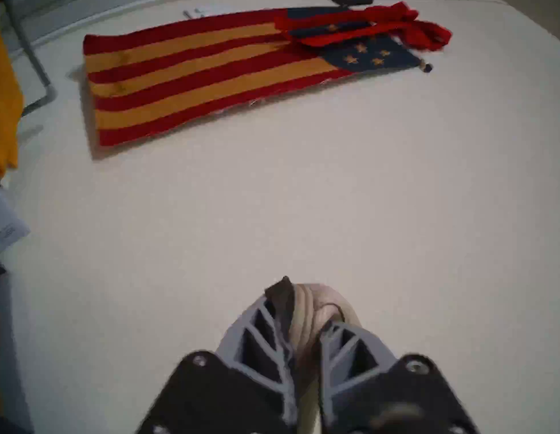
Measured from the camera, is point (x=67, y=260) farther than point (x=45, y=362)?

Yes

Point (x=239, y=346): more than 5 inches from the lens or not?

No

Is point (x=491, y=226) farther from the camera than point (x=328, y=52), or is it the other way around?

Point (x=328, y=52)

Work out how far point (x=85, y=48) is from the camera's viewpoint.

20.3 inches

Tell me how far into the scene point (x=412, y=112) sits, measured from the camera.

20.8 inches

